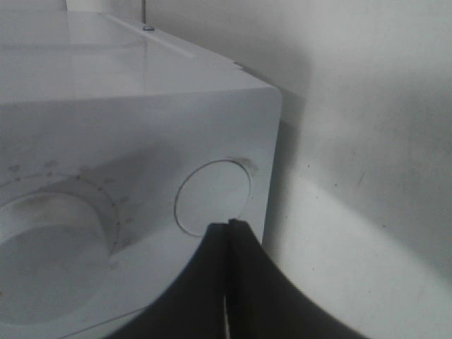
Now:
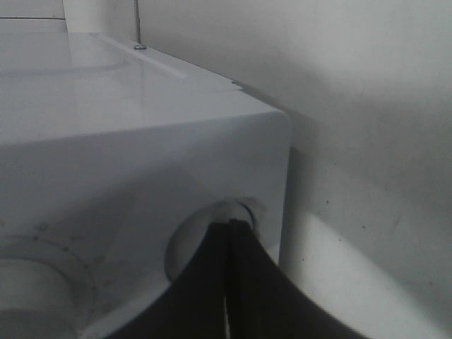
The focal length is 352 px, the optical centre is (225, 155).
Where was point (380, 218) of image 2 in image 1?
[349, 177]
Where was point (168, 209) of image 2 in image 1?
[179, 163]
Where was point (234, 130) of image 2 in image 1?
[234, 101]
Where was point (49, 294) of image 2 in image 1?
[91, 219]
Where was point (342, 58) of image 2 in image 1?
[326, 45]
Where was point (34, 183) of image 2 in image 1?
[78, 134]
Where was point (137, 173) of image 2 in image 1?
[156, 131]
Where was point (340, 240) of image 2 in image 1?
[317, 197]
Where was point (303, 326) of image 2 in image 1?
on the gripper
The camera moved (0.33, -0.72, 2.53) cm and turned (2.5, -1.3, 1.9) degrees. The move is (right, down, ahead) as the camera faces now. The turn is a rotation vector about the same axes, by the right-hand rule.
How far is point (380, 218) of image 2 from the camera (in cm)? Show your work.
Same point in image 1: (349, 177)
Lens distortion: small
Corrected for the turn = (349, 177) rotated by (-2.5, 1.3, -1.9) degrees = (359, 188)
Parallax in y = 188 - 218 = -30 px
Pixels from centre = 188 - 155 = 33 px
Depth = (focal length * move down - pixels from centre * move ahead) / parallax = (352 * (-0.72) - 33 * 2.53) / (-30) = (-253.44 - 83.49) / (-30) = -336.93 / (-30) = 11.2 cm
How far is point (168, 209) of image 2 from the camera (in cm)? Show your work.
Same point in image 1: (179, 163)
Lens distortion: small
Corrected for the turn = (179, 163) rotated by (-2.5, 1.3, -1.9) degrees = (188, 180)
Parallax in y = 180 - 209 = -29 px
Pixels from centre = 180 - 155 = 25 px
Depth = (focal length * move down - pixels from centre * move ahead) / parallax = (352 * (-0.72) - 25 * 2.53) / (-29) = (-253.44 - 63.25) / (-29) = -316.69 / (-29) = 10.9 cm
